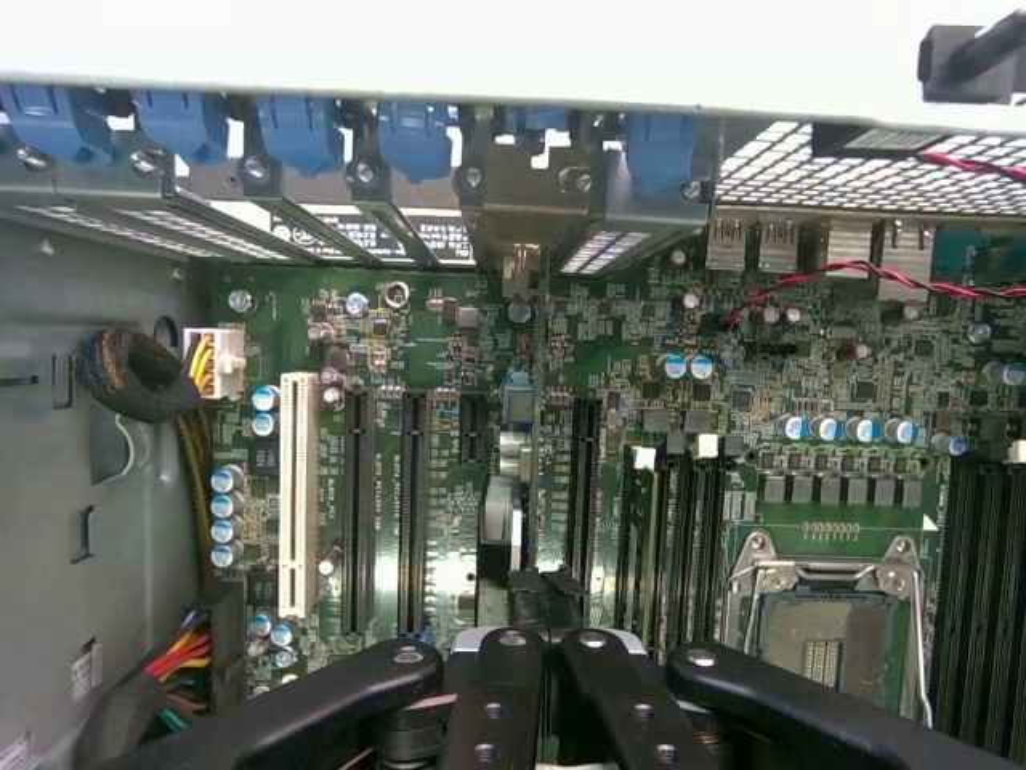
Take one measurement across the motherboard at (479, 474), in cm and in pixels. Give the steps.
True span: about 27.1 cm
Endpoints: (220, 464), (947, 493)
Span in pixels = sqrt((947 - 220)^2 + (493 - 464)^2) = 728 px
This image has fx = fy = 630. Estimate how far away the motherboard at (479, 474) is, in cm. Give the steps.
Depth = focal length * true span / span in pixels = 630 * 27.1 / 728 = 23.5 cm
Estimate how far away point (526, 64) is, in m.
0.076
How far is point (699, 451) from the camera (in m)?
0.215
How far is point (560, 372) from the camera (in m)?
0.229
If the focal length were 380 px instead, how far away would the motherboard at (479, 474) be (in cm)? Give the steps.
Depth = focal length * true span / span in pixels = 380 * 27.1 / 728 = 14.1 cm
